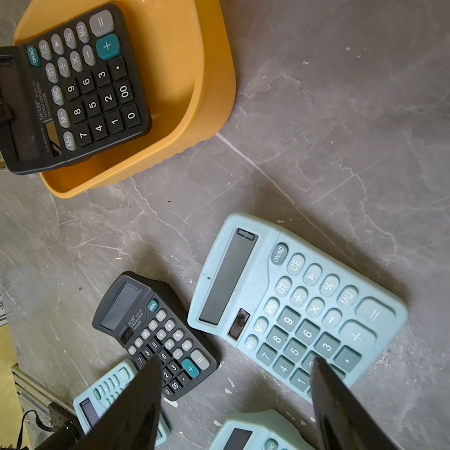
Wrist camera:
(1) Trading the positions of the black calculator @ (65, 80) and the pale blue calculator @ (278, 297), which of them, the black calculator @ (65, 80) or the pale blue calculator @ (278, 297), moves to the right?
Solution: the black calculator
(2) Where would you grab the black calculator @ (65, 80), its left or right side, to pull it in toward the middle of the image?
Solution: right
